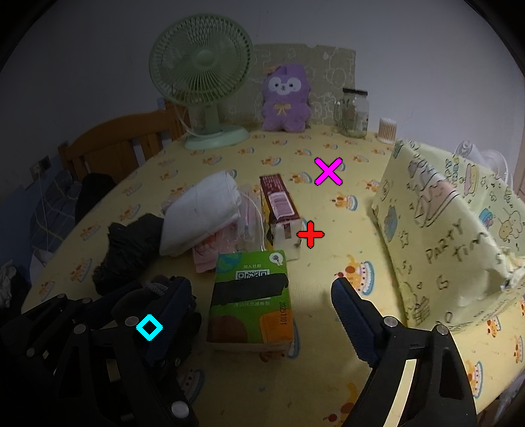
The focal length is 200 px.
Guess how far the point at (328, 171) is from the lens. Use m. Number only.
0.31
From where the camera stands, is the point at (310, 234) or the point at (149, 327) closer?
point at (149, 327)
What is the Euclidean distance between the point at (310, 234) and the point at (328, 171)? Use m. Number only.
0.16
